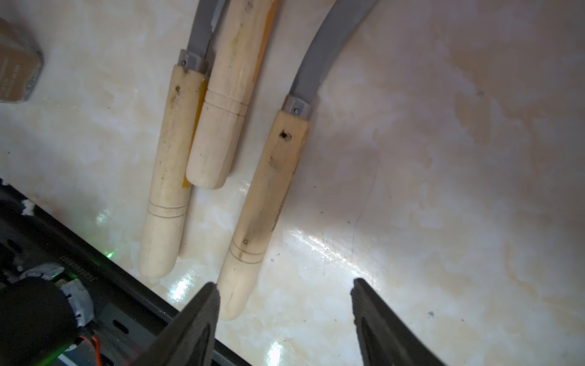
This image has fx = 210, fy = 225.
the wooden handle at (289,131) aperture needed (centimetres): 2.1
object length the wooden handle at (289,131) (centimetres): 12.3
camera depth of the wooden handle at (289,131) (centimetres): 10.8
